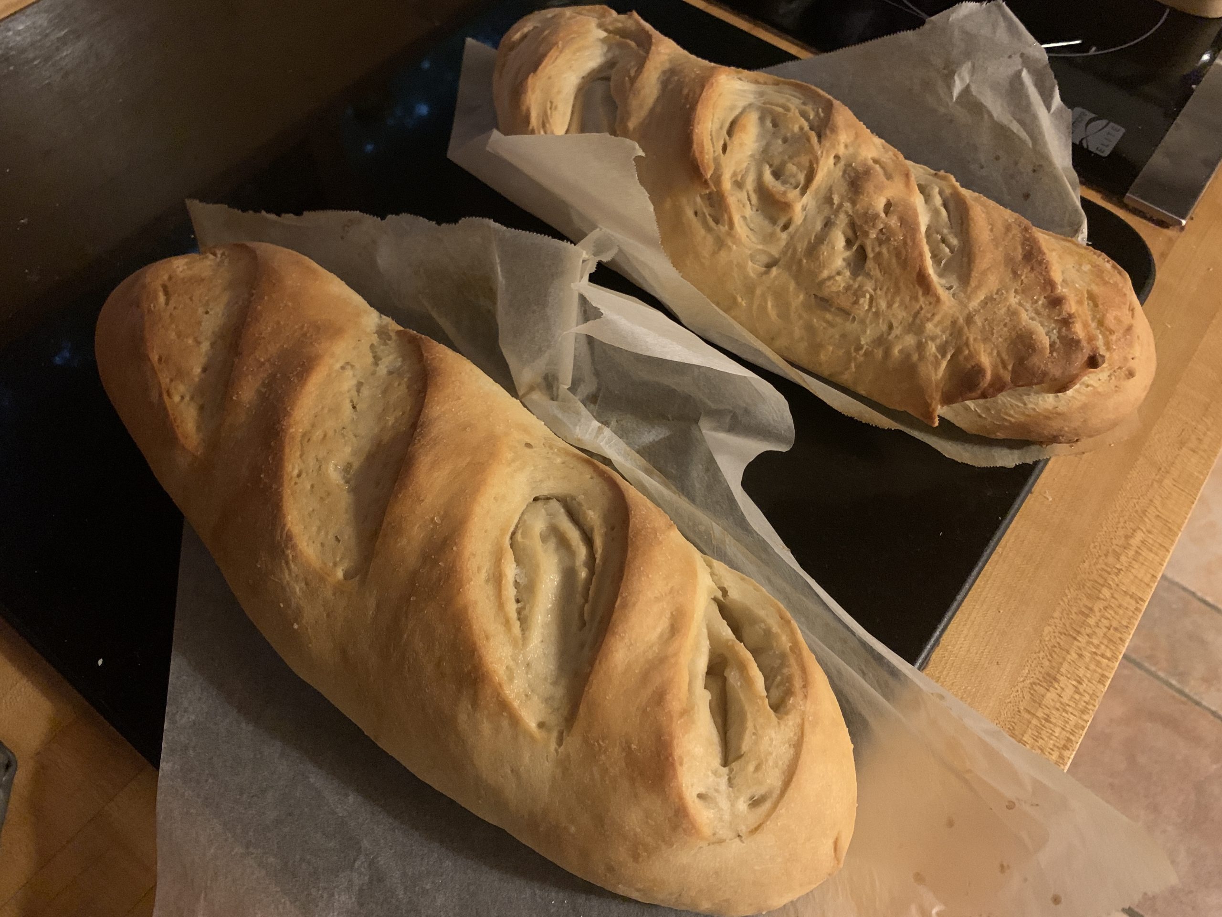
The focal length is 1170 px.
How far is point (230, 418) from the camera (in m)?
0.479
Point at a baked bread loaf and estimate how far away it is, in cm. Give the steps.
Location: (841, 236)
Edges: (504, 40), (1134, 407)
Apparent size = √((1134 - 504)² + (407 - 40)²) = 729 px
Physical size ≈ 34.0 cm
Distance = focal length × physical size / apparent size = 1170 × 34.0 / 729 = 54.6 cm
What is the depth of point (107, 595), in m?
0.512
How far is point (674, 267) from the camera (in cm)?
56.1
